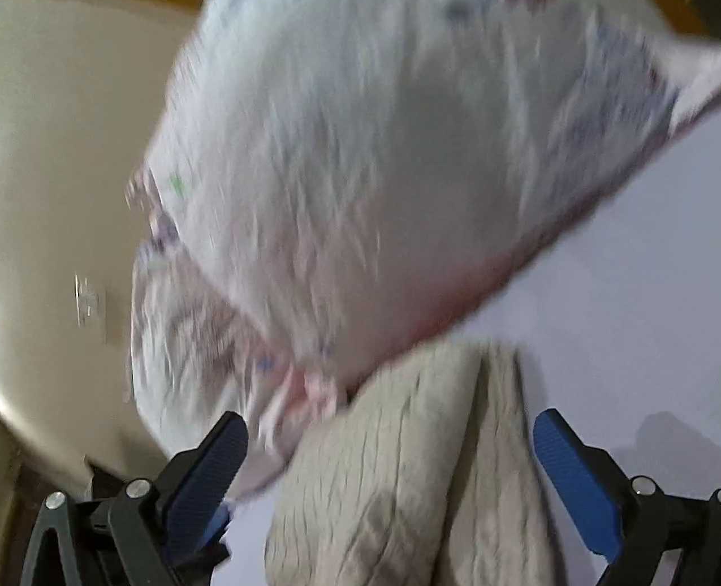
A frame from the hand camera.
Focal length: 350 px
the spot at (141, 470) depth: 47 inches
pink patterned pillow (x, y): (393, 147)
